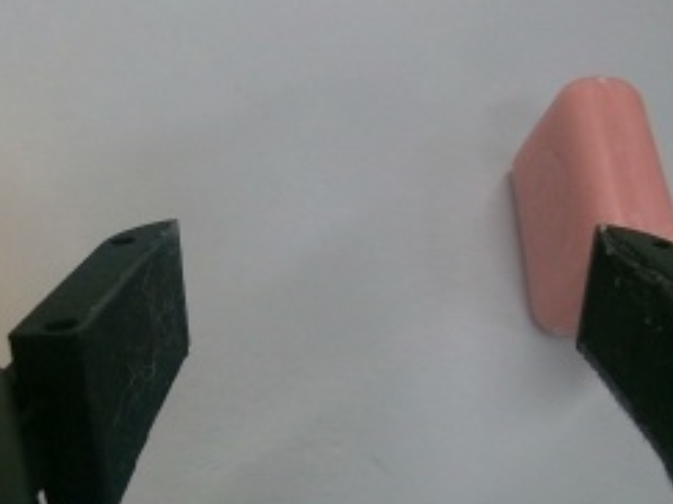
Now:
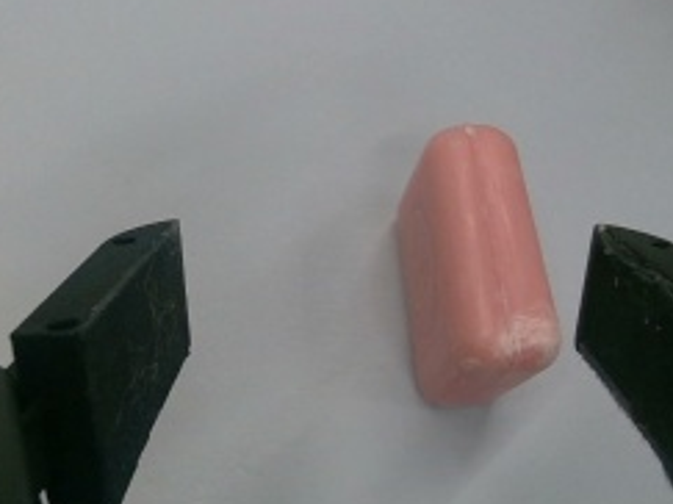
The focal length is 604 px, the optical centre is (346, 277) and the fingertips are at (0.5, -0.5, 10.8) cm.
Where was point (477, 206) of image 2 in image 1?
[611, 144]
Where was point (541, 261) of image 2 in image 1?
[668, 194]
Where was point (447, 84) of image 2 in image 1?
[553, 60]
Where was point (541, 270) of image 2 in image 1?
[668, 201]
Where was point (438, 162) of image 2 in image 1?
[572, 105]
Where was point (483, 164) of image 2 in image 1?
[615, 110]
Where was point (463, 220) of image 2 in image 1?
[599, 154]
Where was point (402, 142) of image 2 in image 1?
[513, 107]
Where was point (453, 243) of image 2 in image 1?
[588, 173]
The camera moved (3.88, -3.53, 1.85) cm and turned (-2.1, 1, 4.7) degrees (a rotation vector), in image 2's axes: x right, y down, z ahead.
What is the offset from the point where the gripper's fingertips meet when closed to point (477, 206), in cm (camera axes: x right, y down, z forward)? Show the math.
Same point in image 1: (611, 144)
Lens distortion: small
Without the rotation = (611, 144) rotated by (2.1, -1, -4.7) degrees = (588, 101)
Shift in x = 588 − 477 = 111 px
Pixels from centre = 588 − 346 = 242 px
Depth = (focal length × move right − pixels from centre × move ahead) ÷ shift = (604 × 3.88 − 242 × 1.85) ÷ 111 = (2343.52 − 447.7) ÷ 111 = 1895.82 ÷ 111 = 17.1 cm
Right of the camera = (x − centre x) × depth ÷ focal length = (477 − 346) × 17.1 ÷ 604 = 3.7 cm
Down from the camera = (y − centre y) × depth ÷ focal length = (206 − 277) × 17.1 ÷ 604 = -2.0 cm
From the fingertips = (right, down, depth) − fingertips = (3.7, -2.0, 17.1) − (0.5, -0.5, 10.8) = (3.2, -1.5, 6.3) cm
Is that point where the fingertips would close? no
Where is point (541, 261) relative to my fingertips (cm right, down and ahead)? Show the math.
Same point in image 1: (668, 194)
Lens distortion: small
Without the rotation = (668, 194) rotated by (2.1, -1, -4.7) degrees = (648, 147)
Shift in y = 147 − 261 = -114 px
Pixels from centre = 147 − 277 = -130 px
Depth = (focal length × move down − pixels from centre × move ahead) ÷ shift = (604 × (-3.53) − (-130) × 1.85) ÷ (-114) = (-2132.12 − (-240.5)) ÷ (-114) = -1891.62 ÷ (-114) = 16.6 cm
Right of the camera = (x − centre x) × depth ÷ focal length = (541 − 346) × 16.6 ÷ 604 = 5.4 cm
Down from the camera = (y − centre y) × depth ÷ focal length = (261 − 277) × 16.6 ÷ 604 = -0.4 cm
From the fingertips = (right, down, depth) − fingertips = (5.4, -0.4, 16.6) − (0.5, -0.5, 10.8) = (4.9, 0.1, 5.8) cm
Is that point where the fingertips would close? no
